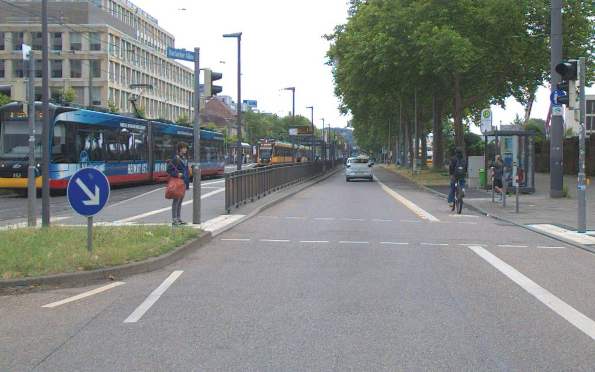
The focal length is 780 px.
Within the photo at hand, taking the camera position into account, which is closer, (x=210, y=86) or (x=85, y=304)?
(x=85, y=304)

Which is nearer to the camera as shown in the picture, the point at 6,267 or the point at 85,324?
the point at 85,324

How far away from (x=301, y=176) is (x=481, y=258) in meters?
29.7

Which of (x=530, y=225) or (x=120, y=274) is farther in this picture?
(x=530, y=225)

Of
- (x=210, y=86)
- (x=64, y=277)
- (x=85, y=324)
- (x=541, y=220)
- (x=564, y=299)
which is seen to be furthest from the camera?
(x=541, y=220)

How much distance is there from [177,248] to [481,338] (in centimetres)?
571

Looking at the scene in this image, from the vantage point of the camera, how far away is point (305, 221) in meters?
17.8

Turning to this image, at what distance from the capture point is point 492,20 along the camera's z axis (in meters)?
40.9

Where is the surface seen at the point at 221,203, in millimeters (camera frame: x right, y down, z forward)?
(-2200, 480, 22956)

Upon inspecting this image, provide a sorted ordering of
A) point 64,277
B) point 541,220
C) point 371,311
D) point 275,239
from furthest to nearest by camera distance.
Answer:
1. point 541,220
2. point 275,239
3. point 64,277
4. point 371,311

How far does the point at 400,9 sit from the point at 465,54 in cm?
525

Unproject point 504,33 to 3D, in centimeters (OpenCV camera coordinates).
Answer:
(1177, -824, 4332)

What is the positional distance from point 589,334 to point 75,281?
5.73 metres

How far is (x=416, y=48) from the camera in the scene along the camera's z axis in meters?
45.9

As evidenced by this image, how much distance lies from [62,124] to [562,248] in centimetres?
2173

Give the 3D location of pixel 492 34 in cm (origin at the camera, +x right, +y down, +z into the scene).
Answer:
(1073, -796, 4204)

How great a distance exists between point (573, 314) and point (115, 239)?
6831mm

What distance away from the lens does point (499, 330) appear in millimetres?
6895

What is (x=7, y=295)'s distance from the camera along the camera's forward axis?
8.50m

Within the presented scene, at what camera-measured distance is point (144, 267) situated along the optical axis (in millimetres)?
9926

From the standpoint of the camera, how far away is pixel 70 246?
10369mm

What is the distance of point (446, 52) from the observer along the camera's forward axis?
40.8 meters

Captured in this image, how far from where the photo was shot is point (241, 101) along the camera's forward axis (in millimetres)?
22172
